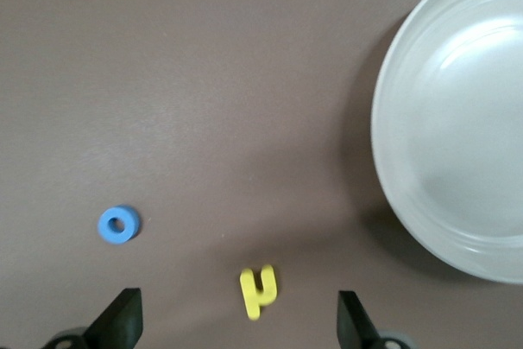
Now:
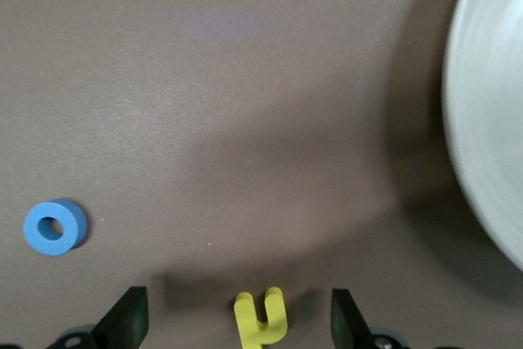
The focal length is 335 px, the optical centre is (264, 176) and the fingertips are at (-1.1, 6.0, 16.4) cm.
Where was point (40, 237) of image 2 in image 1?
[108, 231]
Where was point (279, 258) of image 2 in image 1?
[270, 244]
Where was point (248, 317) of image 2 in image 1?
[249, 286]
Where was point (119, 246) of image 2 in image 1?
[161, 237]
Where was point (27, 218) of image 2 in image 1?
[100, 218]
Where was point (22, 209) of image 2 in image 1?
[96, 212]
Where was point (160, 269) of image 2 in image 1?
[189, 253]
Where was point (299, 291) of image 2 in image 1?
[284, 267]
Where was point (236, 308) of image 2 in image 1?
[241, 279]
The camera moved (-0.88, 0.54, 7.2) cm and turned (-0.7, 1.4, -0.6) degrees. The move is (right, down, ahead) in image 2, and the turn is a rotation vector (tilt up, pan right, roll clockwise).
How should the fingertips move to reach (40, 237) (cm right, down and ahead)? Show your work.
Match in image 1: (108, 231)
Lens distortion: small
With the camera's turn undone = (108, 231) rotated by (0.7, -1.4, 0.6) degrees = (98, 226)
Parallax in x = 98 − 40 = 58 px
Pixels from centre = 98 − 264 = -166 px
Depth = (focal length × move right − pixels from centre × move ahead) ÷ parallax = (335 × (-0.88) − (-166) × 7.2) ÷ 58 = (-294.8 − (-1195.2)) ÷ 58 = 900.4 ÷ 58 = 15.5 cm
Right of the camera ≈ -10.5 cm
Down from the camera ≈ 2.8 cm
Offset = (right, down, depth) − fingertips = (-10.5, 2.8, 15.5) − (-1.1, 6.0, 16.4) = (-9.4, -3.2, -0.9) cm
If I closed now, would that point be between the fingertips? no
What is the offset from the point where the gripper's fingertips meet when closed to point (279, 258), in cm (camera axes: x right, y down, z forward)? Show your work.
Match in image 1: (270, 244)
Lens distortion: small
With the camera's turn undone = (270, 244) rotated by (0.7, -1.4, 0.6) degrees = (261, 240)
Parallax in x = 261 − 279 = -18 px
Pixels from centre = 261 − 264 = -3 px
Depth = (focal length × move right − pixels from centre × move ahead) ÷ parallax = (335 × (-0.88) − (-3) × 7.2) ÷ (-18) = (-294.8 − (-21.6)) ÷ (-18) = -273.2 ÷ (-18) = 15.2 cm
Right of the camera = (x − centre x) × depth ÷ focal length = (279 − 264) × 15.2 ÷ 335 = 0.7 cm
Down from the camera = (y − centre y) × depth ÷ focal length = (258 − 176) × 15.2 ÷ 335 = 3.7 cm
Offset = (right, down, depth) − fingertips = (0.7, 3.7, 15.2) − (-1.1, 6.0, 16.4) = (1.8, -2.3, -1.2) cm
If I closed now, would that point be between the fingertips? no
